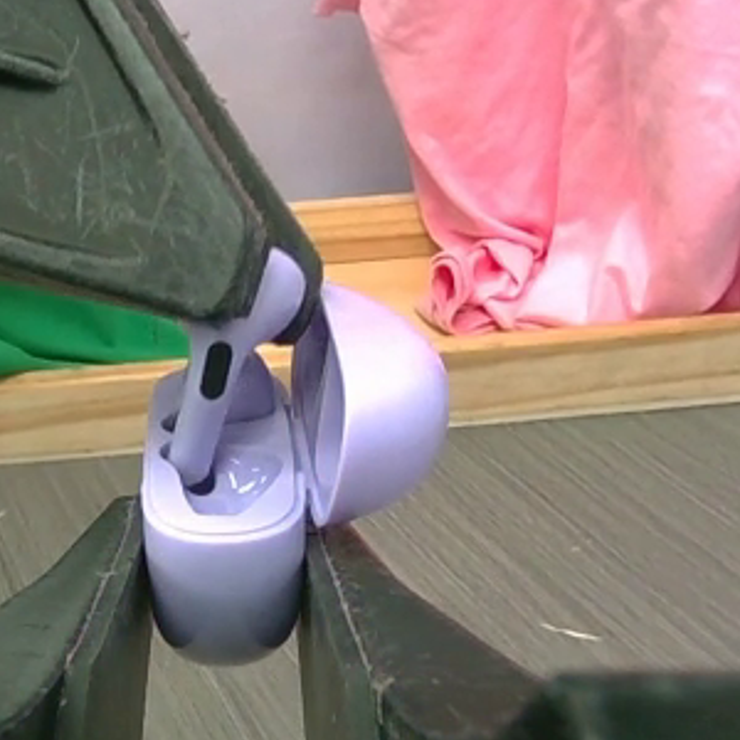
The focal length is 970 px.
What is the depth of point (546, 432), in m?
0.544
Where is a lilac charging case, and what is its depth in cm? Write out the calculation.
Position in the image: (326, 455)
Endpoints: (153, 593), (393, 312)
Size in the image = √((393 − 153)² + (593 − 312)²) = 370 px
Real size ≈ 4.6 cm
Distance from the camera = focal length × real size ÷ size in the image = 970 × 4.6 ÷ 370 = 12.1 cm
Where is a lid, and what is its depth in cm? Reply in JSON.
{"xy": [368, 383], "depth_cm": 11.3}
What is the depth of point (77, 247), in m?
0.115
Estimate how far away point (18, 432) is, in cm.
54.4
